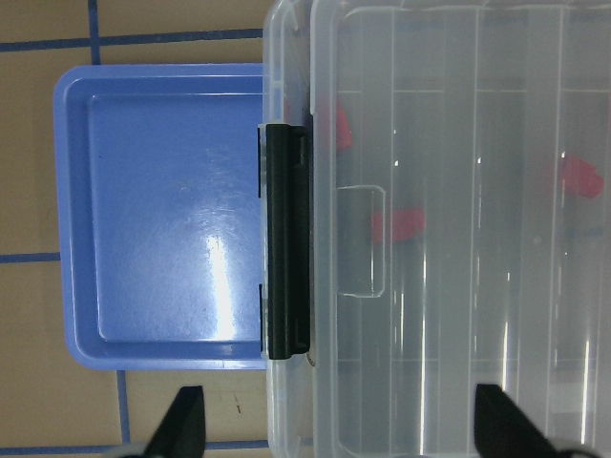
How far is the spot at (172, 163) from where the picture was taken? 49.8 centimeters
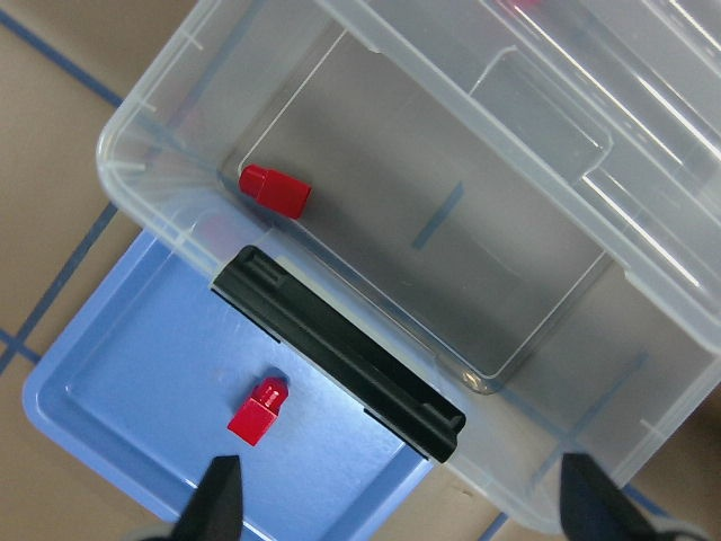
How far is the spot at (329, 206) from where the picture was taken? 46.5 centimeters
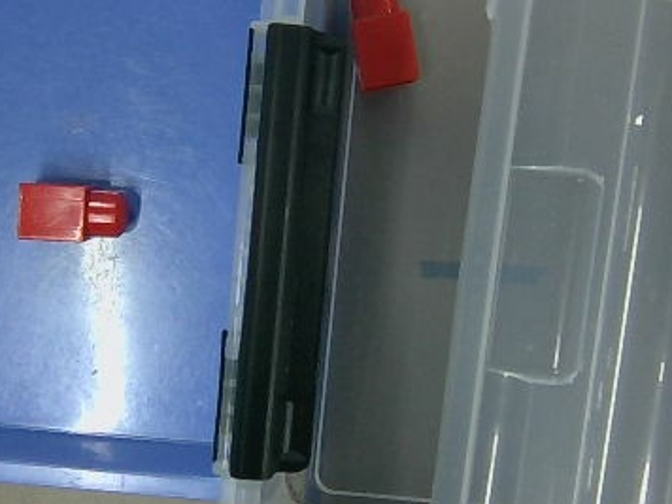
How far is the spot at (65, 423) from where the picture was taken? 51.4 centimeters
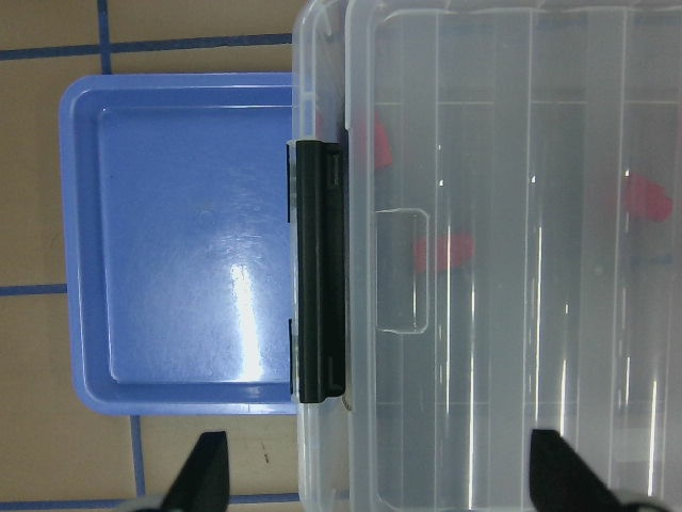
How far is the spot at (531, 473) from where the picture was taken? 14.7 centimeters
